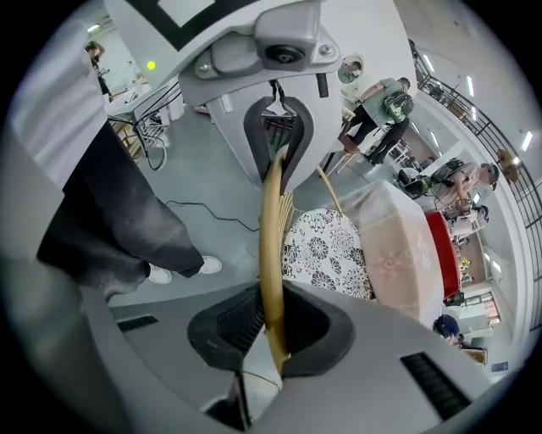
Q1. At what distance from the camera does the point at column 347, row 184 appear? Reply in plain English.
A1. I'd estimate 1.516 meters.

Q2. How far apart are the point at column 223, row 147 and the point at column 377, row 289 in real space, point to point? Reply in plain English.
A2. The distance is about 1.473 meters.

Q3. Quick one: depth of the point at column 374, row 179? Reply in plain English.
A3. It's 1.944 meters away.

